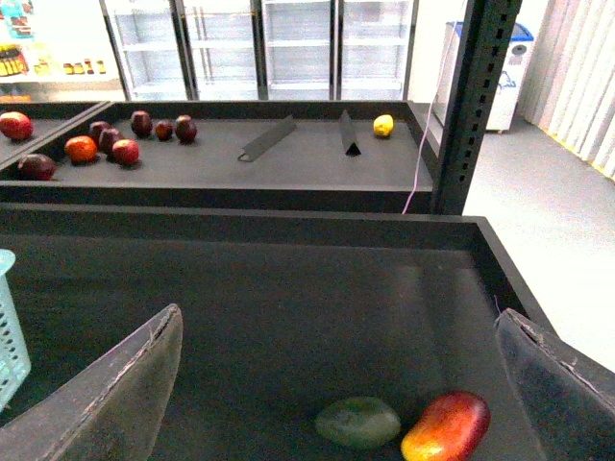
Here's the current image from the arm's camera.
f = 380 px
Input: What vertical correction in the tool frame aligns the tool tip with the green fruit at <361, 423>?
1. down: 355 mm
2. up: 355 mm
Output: 1. down: 355 mm
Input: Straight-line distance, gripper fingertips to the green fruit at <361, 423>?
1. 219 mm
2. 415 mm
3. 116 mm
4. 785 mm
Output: 2. 415 mm
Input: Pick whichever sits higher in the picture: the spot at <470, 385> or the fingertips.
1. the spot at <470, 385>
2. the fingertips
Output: 2. the fingertips
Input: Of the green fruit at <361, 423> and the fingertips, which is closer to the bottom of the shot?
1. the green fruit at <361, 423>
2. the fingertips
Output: 1. the green fruit at <361, 423>
